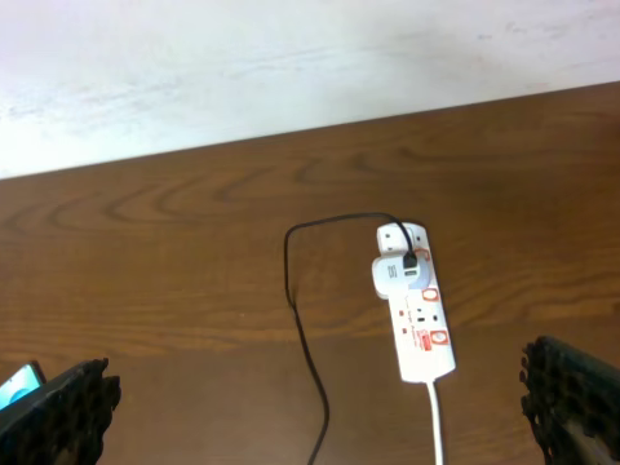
the spot at pixel 177,137 compared to the spot at pixel 559,384, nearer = spot at pixel 559,384
the spot at pixel 49,252 compared to the spot at pixel 478,239, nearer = spot at pixel 478,239
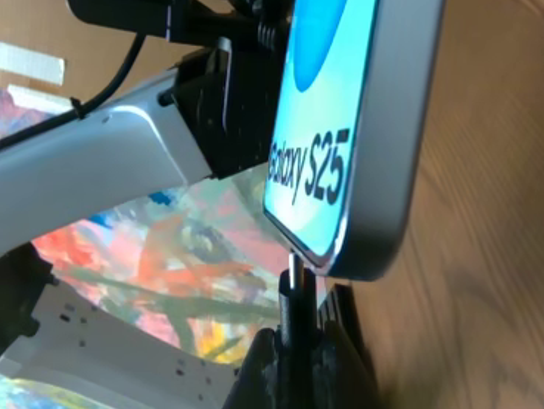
the spot at pixel 534,169 compared to the spot at pixel 432,312, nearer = spot at pixel 534,169
the spot at pixel 451,192 compared to the spot at pixel 157,78, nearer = spot at pixel 157,78
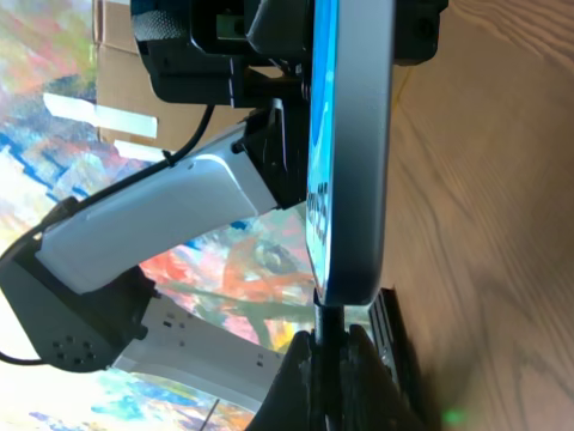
the spot at pixel 492,333 compared to the spot at pixel 458,177, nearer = spot at pixel 492,333
the spot at pixel 255,119 compared to the spot at pixel 25,402, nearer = spot at pixel 255,119
